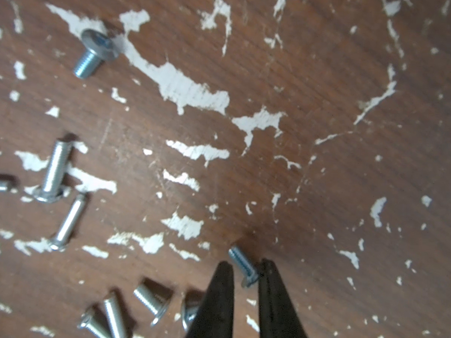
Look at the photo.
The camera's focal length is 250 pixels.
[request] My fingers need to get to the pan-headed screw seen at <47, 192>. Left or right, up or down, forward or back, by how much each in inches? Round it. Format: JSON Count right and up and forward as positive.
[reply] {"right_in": -3, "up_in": 1, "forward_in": 1}
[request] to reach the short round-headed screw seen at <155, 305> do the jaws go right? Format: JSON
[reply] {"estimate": false}
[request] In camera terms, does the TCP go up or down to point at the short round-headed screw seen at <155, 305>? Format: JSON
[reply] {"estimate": "down"}
